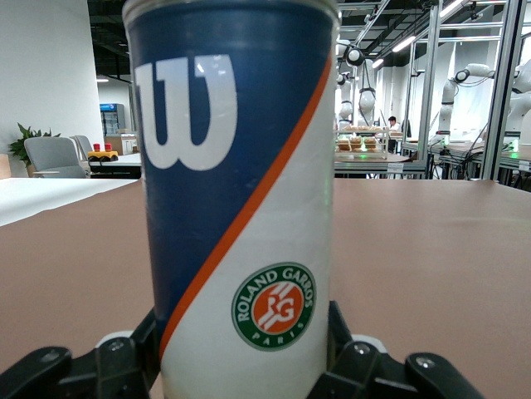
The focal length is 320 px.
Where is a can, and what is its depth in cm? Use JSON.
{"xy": [235, 82], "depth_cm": 9.1}
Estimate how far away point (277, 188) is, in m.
0.10
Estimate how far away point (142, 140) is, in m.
0.10
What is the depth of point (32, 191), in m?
0.97
